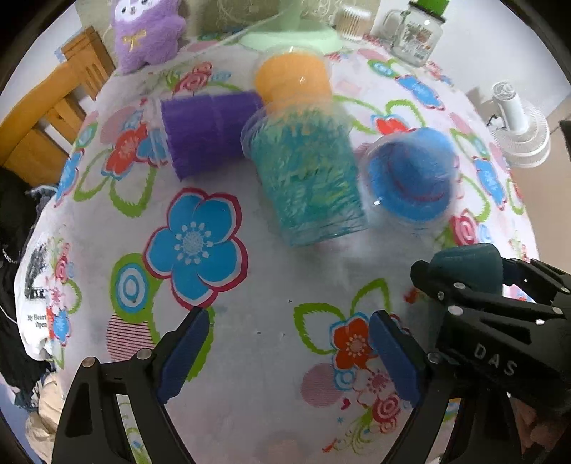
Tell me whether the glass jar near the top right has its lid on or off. Lid on
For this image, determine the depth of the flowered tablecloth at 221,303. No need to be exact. Roughly 15 centimetres.
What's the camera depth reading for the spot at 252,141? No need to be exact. Roughly 12 centimetres.
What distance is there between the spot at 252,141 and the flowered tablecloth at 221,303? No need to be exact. About 11 centimetres apart.
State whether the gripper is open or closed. Open
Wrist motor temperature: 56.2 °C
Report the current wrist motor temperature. The wrist motor temperature is 56.2 °C.
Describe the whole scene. A table covered with a colourful floral cloth holds purple, teal, blue and orange objects, with a green base and a glass jar behind them. A purple plush toy sits near the top left beside a wooden chair, and a white fan stands off to the right. Black gripper parts fill the bottom and right of the view.
